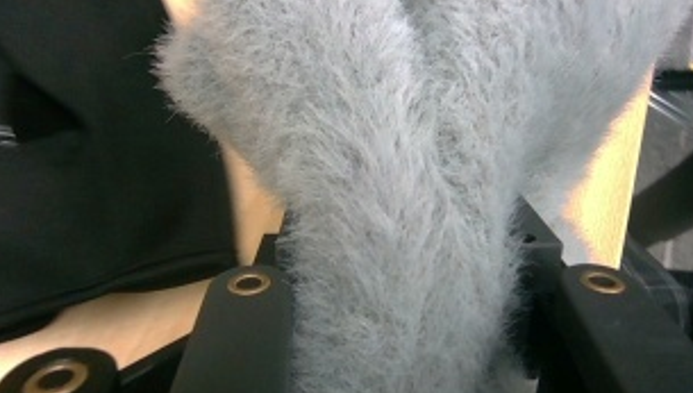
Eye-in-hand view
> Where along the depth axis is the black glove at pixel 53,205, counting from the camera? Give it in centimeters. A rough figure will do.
15 centimeters
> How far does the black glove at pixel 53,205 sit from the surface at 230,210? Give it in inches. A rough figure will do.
2 inches
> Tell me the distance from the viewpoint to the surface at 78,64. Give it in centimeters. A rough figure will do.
17 centimeters
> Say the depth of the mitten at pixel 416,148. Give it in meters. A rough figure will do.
0.08 meters
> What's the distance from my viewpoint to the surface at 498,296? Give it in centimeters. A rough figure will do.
8 centimeters
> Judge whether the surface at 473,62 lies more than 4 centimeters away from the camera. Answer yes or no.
yes
